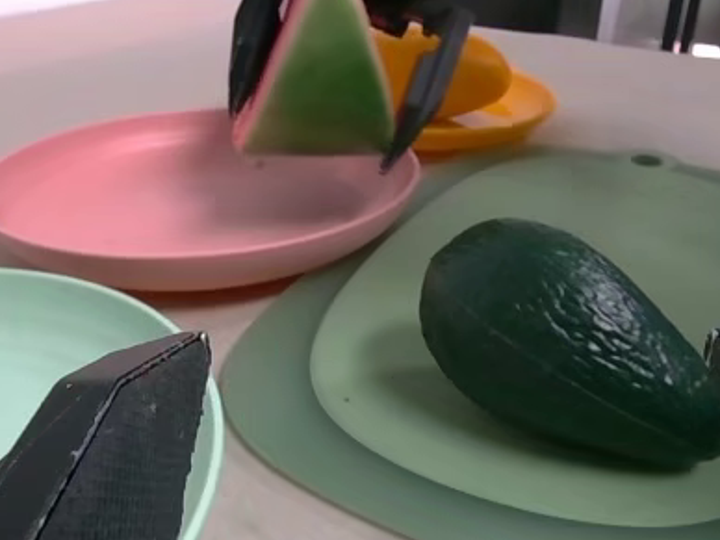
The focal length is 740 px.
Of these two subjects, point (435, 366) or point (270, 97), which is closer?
point (435, 366)

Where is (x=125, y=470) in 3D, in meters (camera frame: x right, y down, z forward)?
(-0.024, 0.020, 0.073)

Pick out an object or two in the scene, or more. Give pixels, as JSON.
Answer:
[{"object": "yellow-orange mango", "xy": [459, 69]}]

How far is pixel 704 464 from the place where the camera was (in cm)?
19.4

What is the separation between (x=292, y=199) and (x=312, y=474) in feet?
0.58

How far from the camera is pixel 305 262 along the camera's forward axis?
0.28m

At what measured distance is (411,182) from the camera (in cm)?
31.4

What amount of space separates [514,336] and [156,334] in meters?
0.10

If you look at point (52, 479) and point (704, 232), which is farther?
point (704, 232)

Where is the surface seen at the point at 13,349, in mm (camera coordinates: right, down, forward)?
(-111, 26, 236)

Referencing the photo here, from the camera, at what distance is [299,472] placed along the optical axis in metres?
0.20

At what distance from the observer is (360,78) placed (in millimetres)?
290

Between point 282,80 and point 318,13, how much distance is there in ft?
0.10

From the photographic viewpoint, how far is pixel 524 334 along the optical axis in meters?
0.18

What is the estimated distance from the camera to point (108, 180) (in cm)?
36.7

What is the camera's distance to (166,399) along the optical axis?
0.09 meters

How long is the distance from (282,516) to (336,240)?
119mm

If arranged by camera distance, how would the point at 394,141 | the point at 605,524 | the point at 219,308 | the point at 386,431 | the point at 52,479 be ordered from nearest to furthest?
the point at 52,479 → the point at 605,524 → the point at 386,431 → the point at 219,308 → the point at 394,141
